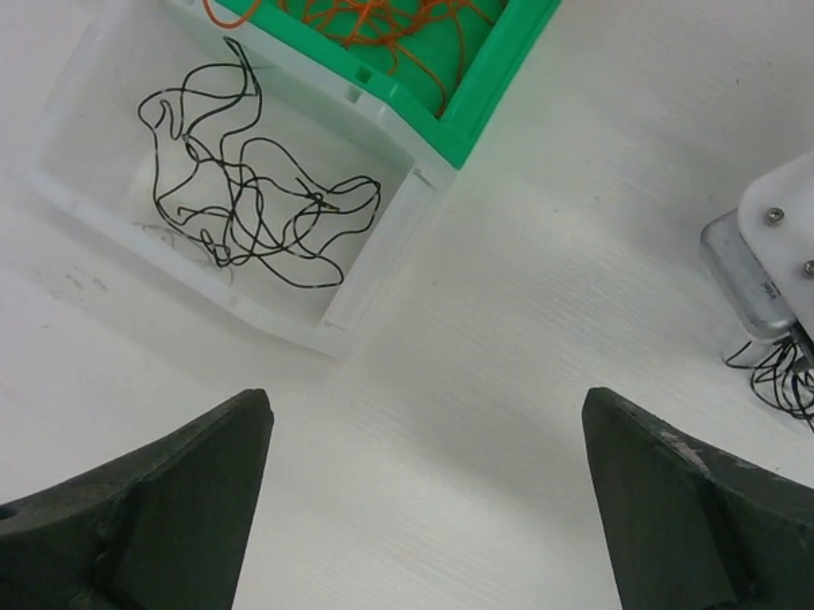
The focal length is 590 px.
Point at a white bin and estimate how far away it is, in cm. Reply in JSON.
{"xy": [151, 39], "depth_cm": 29.4}
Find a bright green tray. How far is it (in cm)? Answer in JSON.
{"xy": [497, 46], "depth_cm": 30.0}
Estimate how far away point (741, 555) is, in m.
0.07
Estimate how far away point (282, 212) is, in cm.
34.5
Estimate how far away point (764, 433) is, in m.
0.35
